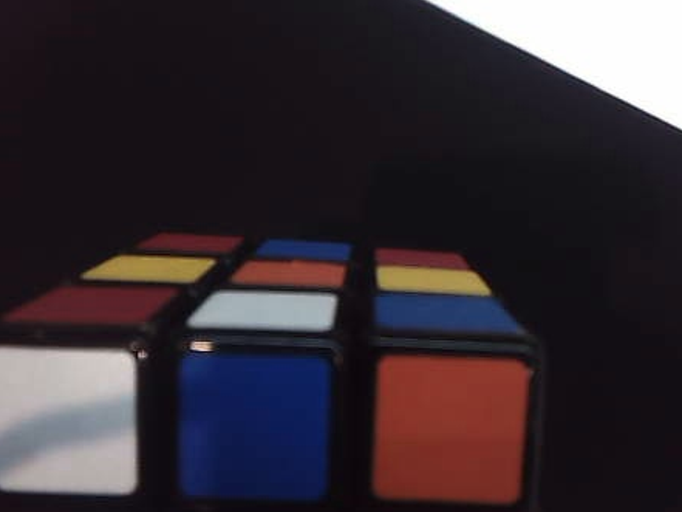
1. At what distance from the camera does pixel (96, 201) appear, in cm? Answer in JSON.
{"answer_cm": 23.7}
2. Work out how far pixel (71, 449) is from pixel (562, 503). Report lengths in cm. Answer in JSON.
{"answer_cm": 16.5}
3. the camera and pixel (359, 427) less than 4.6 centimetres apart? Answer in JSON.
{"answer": false}
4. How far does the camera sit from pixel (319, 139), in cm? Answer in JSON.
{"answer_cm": 22.7}
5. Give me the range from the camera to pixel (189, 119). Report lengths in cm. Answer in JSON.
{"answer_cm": 23.5}
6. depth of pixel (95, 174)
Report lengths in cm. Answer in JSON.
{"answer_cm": 23.8}
